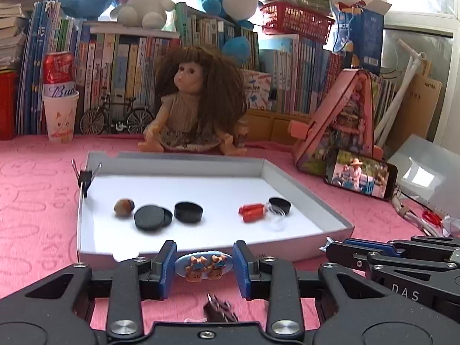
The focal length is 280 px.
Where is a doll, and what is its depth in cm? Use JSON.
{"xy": [201, 102], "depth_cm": 53.4}
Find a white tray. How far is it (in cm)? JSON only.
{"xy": [221, 183], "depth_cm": 43.2}
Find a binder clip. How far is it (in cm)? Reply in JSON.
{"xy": [86, 177], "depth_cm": 29.7}
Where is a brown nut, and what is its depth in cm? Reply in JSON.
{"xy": [125, 205], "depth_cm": 29.5}
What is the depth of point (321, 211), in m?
0.35
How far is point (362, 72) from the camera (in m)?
0.47
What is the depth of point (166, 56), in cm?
53.6
